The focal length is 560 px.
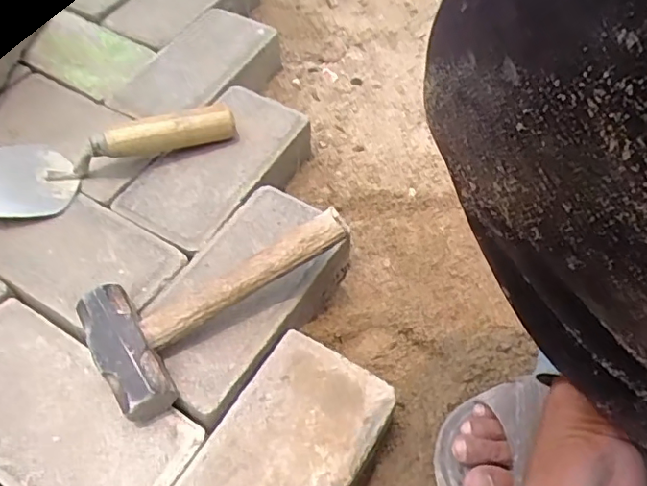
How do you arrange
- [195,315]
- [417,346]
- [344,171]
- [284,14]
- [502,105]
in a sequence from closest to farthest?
[502,105] < [195,315] < [417,346] < [344,171] < [284,14]

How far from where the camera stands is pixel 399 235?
57.1 centimetres

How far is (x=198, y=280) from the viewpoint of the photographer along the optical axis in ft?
1.556

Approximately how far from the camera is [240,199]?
0.529 m

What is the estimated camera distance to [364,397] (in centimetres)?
42.9

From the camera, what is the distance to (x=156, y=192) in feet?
1.735

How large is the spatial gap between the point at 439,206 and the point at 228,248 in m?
0.239

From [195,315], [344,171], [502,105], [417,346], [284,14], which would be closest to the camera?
[502,105]

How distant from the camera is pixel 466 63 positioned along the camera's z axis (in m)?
0.151

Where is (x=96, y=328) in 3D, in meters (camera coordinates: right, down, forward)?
(-0.165, 0.062, 0.408)

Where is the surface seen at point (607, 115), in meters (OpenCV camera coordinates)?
(0.063, -0.028, 0.124)

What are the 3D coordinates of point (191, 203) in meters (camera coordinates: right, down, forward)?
(-0.123, -0.037, 0.522)

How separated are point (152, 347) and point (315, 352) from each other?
0.124 metres

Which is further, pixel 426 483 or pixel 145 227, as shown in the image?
pixel 145 227

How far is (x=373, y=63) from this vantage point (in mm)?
740

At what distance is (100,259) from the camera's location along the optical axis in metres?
0.486

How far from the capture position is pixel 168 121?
52.8 cm

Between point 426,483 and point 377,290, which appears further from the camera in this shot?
point 377,290

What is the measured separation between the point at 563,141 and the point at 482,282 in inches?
16.61

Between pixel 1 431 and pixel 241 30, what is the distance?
1.619 feet

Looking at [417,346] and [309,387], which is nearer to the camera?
[309,387]

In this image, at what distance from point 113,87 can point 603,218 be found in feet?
1.906

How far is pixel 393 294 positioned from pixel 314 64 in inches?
13.78
